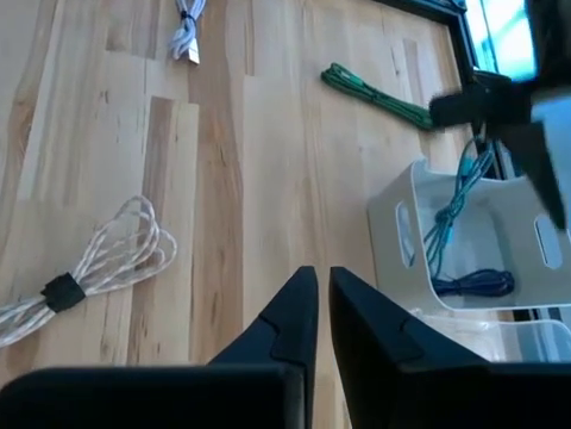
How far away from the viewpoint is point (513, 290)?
43.2cm

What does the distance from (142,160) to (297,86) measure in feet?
0.63

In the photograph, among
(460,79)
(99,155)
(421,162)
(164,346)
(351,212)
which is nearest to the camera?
(164,346)

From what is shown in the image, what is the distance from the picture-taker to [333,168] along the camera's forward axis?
41.0 centimetres

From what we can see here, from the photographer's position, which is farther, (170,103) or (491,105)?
(170,103)

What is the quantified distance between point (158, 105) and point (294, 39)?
18.7cm

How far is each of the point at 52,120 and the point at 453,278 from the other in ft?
1.37

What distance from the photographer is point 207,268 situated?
32.7 cm

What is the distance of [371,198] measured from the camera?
1.363ft

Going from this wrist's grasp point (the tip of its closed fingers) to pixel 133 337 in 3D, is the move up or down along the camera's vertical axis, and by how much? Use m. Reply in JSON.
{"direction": "down", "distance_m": 0.074}

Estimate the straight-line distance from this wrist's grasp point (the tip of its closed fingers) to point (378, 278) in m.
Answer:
0.29

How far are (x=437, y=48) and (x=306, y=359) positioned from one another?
590mm

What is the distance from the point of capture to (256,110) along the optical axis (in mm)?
396

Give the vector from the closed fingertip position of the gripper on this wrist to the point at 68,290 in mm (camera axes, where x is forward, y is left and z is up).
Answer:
(160, 164, -34)

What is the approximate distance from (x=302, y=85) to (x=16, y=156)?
282 mm

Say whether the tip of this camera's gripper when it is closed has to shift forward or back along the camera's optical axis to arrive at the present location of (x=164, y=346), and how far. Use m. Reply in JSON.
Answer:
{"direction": "forward", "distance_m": 0.187}

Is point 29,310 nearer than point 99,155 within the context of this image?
Yes

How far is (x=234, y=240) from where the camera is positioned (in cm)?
34.4

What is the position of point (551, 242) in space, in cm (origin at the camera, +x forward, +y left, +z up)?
(40.2, -28.3, -3.0)

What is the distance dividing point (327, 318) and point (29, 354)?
9.15 inches

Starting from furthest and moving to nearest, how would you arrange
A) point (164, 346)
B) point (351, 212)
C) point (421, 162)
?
point (351, 212)
point (421, 162)
point (164, 346)

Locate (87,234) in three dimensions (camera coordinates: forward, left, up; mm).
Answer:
(301, 155, -15)

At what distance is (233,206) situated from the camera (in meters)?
0.35

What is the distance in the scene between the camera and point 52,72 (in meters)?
0.33

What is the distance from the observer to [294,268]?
14.04 inches

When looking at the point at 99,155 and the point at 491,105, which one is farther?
the point at 99,155

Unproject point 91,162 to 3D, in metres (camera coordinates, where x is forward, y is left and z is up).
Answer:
(0.319, 0.161, 0.043)
